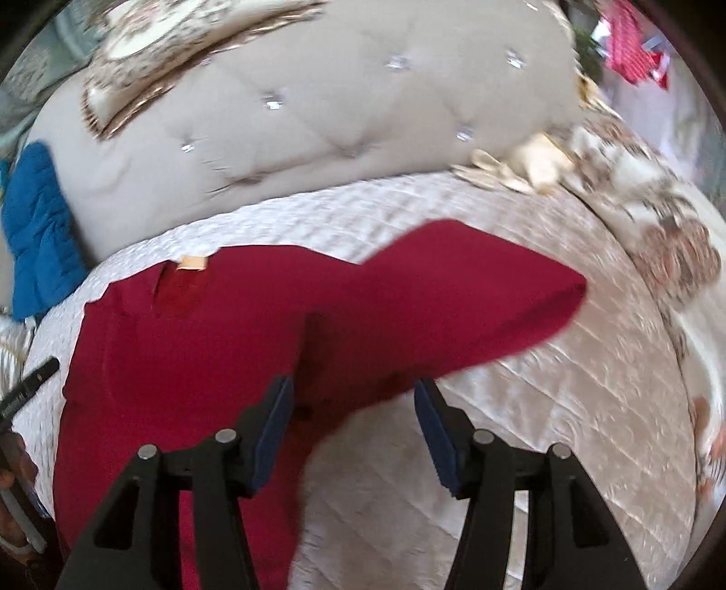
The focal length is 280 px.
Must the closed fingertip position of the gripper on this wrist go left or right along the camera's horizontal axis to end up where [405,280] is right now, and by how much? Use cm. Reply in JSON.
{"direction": "right", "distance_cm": 3.4}

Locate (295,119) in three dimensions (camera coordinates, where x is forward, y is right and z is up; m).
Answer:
(0.289, -0.070, 0.243)

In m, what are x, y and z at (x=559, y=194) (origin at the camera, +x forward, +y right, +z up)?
(0.287, 0.297, 0.165)

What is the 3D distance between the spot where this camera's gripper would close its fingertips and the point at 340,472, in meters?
0.061

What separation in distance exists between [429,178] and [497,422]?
1.033 feet

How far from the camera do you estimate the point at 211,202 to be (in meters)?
0.388

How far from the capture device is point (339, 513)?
12.8 cm

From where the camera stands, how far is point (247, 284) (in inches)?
9.86

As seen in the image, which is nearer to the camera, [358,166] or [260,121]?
[260,121]

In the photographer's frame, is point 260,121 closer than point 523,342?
No

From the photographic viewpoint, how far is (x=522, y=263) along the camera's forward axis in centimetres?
15.5

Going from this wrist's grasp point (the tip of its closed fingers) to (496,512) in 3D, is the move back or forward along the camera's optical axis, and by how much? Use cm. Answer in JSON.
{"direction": "back", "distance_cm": 8.3}

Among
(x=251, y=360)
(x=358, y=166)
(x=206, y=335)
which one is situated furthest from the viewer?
(x=358, y=166)

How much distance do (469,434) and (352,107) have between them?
1.161 feet

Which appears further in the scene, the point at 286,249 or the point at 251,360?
the point at 286,249

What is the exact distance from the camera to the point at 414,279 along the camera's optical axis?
0.572ft

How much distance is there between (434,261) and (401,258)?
0.97 inches

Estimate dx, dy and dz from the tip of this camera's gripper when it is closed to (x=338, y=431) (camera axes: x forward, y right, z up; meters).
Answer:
(0.031, -0.008, -0.038)

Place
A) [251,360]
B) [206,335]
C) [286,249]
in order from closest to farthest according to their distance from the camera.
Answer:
1. [251,360]
2. [206,335]
3. [286,249]

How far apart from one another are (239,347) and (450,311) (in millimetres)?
159

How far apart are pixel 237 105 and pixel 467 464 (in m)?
0.427

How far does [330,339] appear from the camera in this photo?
0.544ft

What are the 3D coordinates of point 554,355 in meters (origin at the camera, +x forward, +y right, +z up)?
(0.154, 0.142, -0.031)

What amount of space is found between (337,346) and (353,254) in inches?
4.71

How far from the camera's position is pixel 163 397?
192 mm

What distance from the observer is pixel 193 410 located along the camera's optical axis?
180 millimetres

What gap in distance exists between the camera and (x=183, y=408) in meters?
0.182
